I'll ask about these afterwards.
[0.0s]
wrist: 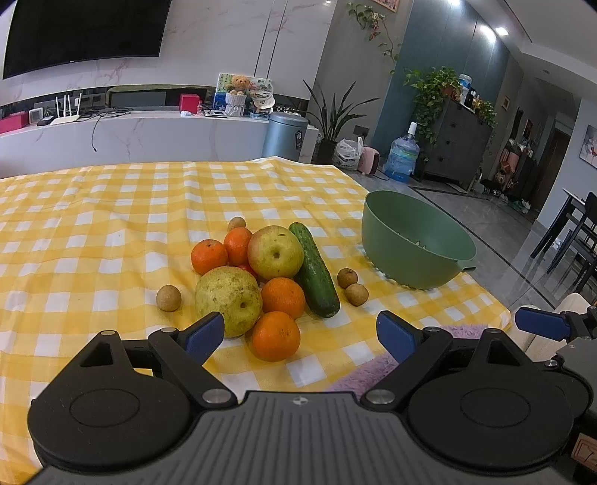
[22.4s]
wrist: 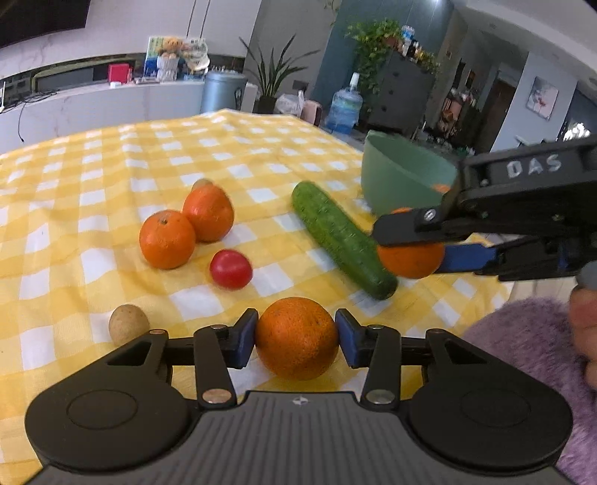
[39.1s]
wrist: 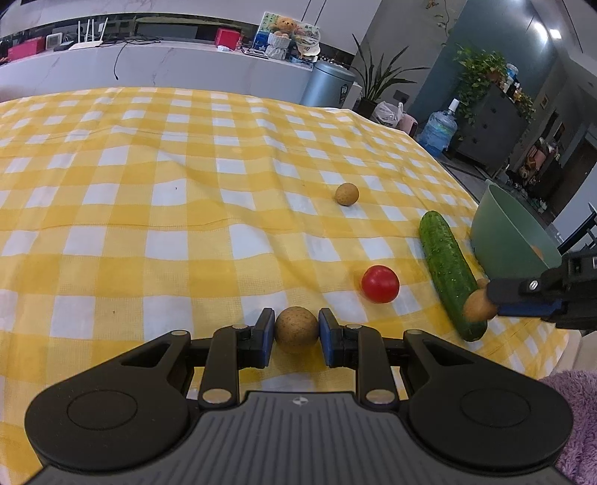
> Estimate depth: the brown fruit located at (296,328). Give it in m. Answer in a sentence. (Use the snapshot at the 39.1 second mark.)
I'd estimate 0.13 meters.
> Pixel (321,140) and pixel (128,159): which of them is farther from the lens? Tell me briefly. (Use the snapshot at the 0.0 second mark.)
Probably pixel (321,140).
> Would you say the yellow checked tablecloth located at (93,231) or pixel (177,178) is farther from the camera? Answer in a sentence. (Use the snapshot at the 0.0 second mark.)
Pixel (177,178) is the farther one.
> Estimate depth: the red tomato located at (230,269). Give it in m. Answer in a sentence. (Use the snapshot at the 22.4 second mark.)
It's 0.19 meters away.
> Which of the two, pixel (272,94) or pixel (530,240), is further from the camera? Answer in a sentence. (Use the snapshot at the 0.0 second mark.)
Pixel (530,240) lies farther out.
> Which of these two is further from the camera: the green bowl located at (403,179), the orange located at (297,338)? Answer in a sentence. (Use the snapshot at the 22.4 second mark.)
The green bowl lies farther out.
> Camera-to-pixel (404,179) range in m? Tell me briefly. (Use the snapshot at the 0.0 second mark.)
About 2.42 meters.
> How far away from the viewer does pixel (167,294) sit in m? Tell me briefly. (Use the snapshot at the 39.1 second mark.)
Looks like 0.15 meters.
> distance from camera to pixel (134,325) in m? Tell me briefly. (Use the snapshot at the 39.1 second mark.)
Close to 0.13 meters.
